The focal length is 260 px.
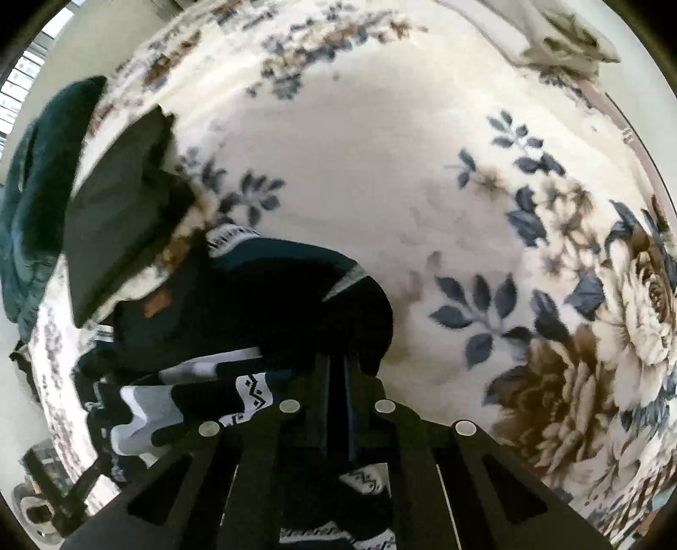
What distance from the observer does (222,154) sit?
0.229 m

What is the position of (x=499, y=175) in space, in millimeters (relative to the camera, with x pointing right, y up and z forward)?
(129, 89, 165)

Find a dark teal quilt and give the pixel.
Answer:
(30, 178)

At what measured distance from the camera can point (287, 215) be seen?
0.203m

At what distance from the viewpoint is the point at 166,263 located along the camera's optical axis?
233mm

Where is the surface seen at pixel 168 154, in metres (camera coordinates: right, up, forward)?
(-0.218, 0.172, 0.254)

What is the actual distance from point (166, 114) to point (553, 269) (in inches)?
19.13

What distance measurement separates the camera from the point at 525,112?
0.523ft

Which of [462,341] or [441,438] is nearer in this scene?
[441,438]

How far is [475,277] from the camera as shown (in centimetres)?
16.3

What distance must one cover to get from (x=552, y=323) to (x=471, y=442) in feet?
0.473

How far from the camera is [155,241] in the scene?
0.750ft

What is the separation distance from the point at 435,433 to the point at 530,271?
0.148m

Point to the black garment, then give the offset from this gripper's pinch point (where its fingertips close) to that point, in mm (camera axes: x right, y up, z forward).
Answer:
[123, 212], offset (-244, 122, 83)

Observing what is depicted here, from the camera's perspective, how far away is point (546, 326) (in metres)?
0.142

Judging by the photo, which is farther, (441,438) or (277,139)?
(277,139)

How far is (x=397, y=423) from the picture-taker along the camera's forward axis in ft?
0.234
